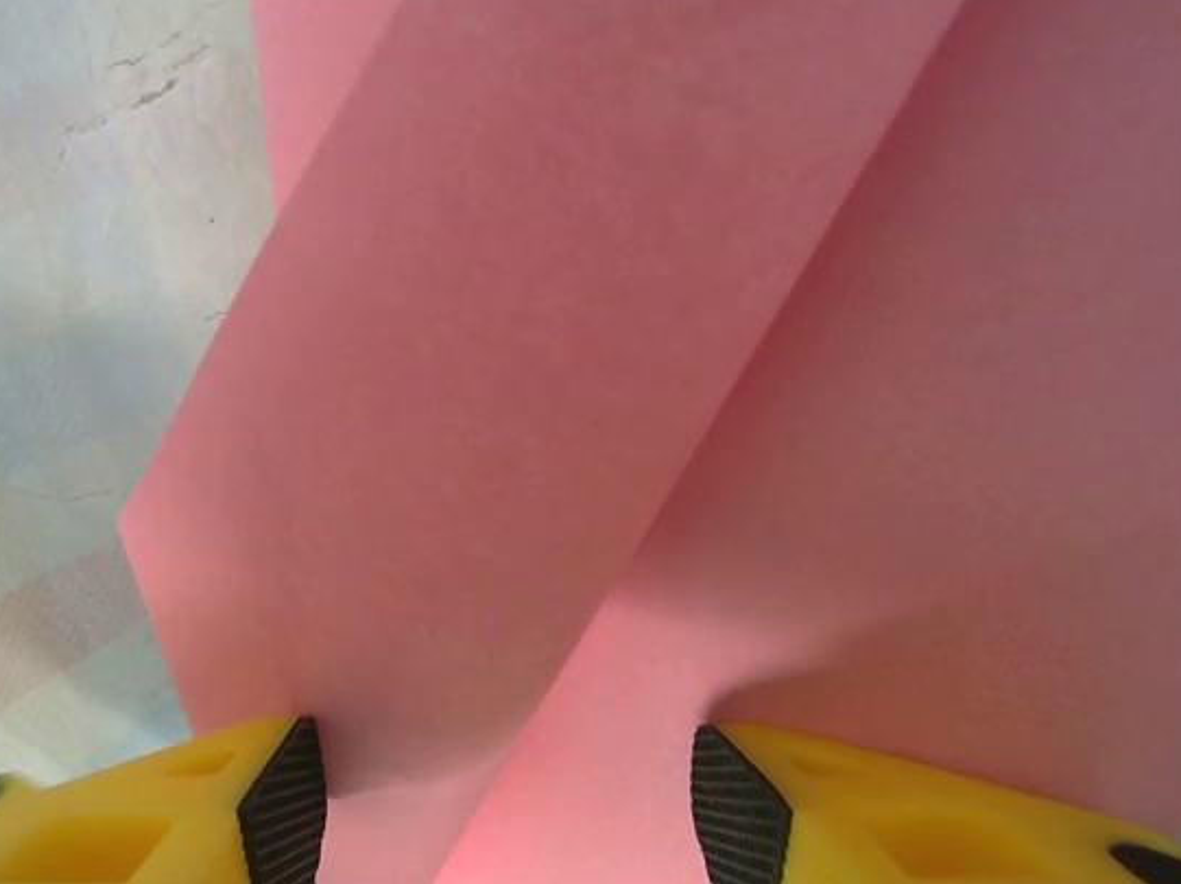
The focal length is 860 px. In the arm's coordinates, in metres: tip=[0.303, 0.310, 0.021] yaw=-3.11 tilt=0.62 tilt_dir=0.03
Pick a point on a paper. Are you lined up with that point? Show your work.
Paper: pixel (594, 147)
Spot straight below the gripper: (514, 758)
Error right in the picture ≈ 0.007 m
Error up in the picture ≈ 0.064 m
Picture right, in the arm's axes = (cos(yaw), sin(yaw)) = (cos(-3.11), sin(-3.11)) = (-1.000, -0.032)
Picture up, in the arm's axes = (-sin(yaw), cos(yaw)) = (0.032, -1.000)
Move = error right * picture right + error up * picture up = 0.007 * (-1.000, -0.032) + 0.064 * (0.032, -1.000) = (-0.005, -0.064) m
Goal = tip + move = (0.303, 0.310) + (-0.005, -0.064) = (0.298, 0.246) m
Distance to move = sqrt((-0.005)^2 + (-0.064)^2) = 0.064 m
Lined up (within 0.02 m)? 0.064 >= 0.02, so no
